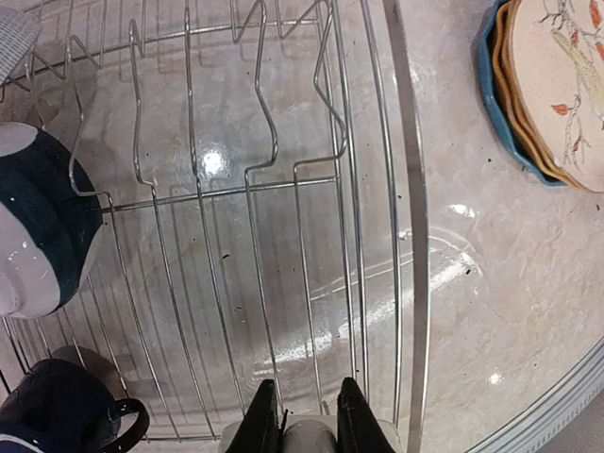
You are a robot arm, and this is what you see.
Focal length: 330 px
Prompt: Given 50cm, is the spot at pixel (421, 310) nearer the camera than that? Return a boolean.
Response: True

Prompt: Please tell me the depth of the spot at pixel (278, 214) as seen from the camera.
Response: 23.4cm.

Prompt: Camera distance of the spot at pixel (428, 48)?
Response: 23.2cm.

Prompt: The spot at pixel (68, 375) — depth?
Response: 18.2cm.

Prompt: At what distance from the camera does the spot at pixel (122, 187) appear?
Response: 21.4cm.

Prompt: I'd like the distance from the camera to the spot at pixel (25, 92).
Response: 18.7cm.

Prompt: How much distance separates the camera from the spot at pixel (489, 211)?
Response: 26.1cm.

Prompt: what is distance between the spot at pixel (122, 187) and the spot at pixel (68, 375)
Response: 14.4cm.

